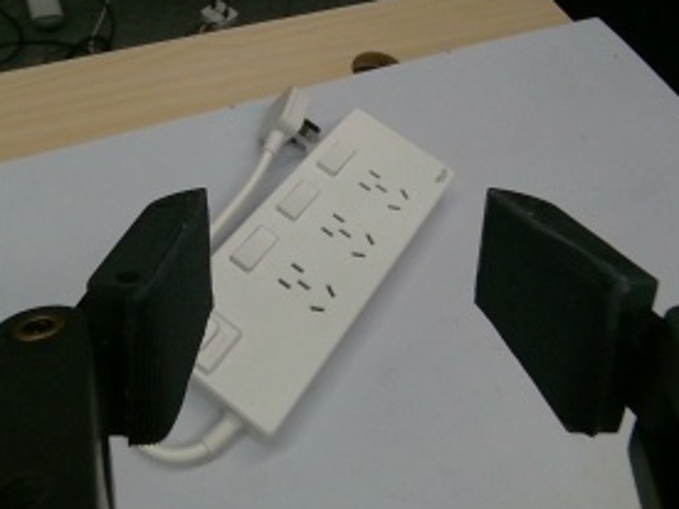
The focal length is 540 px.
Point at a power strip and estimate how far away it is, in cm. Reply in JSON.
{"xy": [324, 248], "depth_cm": 31.8}
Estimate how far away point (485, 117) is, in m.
0.429
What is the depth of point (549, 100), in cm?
45.5
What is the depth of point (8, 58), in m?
1.174
